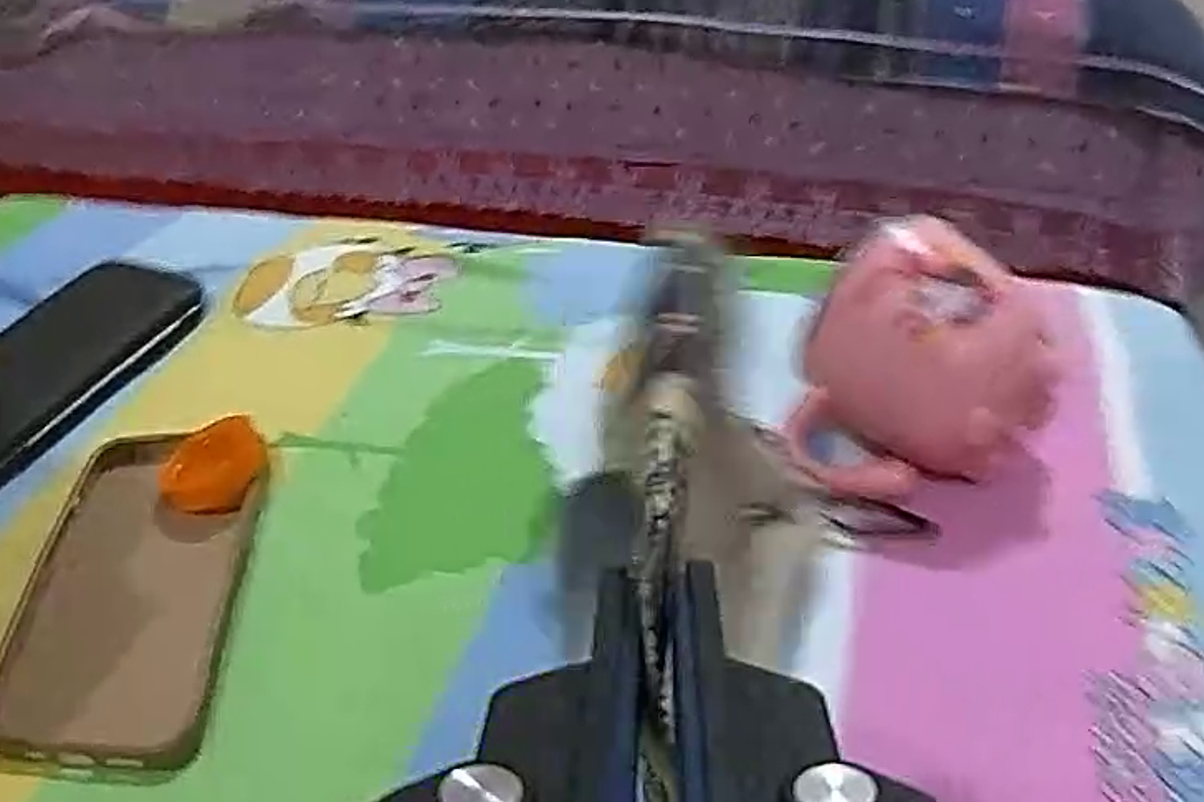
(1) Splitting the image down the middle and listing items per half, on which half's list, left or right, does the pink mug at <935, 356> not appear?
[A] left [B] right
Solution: [A] left
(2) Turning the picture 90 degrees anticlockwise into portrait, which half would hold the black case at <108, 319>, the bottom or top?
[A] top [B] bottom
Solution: [B] bottom
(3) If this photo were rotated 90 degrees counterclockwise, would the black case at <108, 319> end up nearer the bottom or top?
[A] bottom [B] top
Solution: [A] bottom
